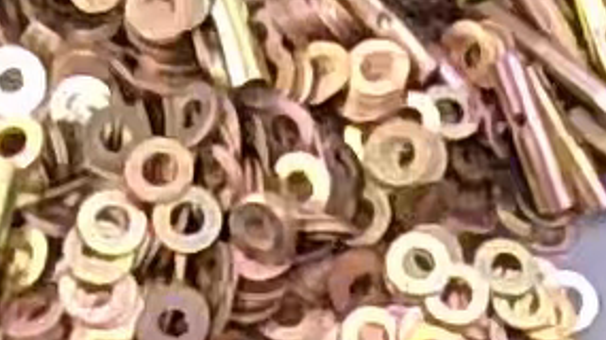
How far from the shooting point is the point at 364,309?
1.100 feet

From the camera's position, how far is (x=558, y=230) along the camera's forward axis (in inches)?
14.04

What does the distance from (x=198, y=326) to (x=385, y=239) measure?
0.05 metres

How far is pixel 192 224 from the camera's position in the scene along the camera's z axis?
333mm

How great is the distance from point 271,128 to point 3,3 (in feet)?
0.26

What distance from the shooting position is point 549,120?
35.1 cm

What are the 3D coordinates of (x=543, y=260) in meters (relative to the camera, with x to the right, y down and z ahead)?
(0.063, 0.024, 0.347)

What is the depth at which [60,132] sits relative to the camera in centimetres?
34.8

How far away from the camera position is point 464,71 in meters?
0.36

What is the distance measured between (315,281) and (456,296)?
3.6 centimetres

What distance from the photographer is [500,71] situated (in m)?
0.34

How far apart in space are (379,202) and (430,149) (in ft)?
0.06

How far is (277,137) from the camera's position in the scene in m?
0.34

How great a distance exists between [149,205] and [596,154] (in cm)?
12.1

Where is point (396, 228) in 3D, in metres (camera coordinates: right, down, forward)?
(0.024, 0.015, 0.340)

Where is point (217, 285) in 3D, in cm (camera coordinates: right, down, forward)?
(-2.1, 2.8, 33.2)

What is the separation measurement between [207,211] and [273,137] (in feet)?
0.09

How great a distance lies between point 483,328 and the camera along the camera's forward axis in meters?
0.34
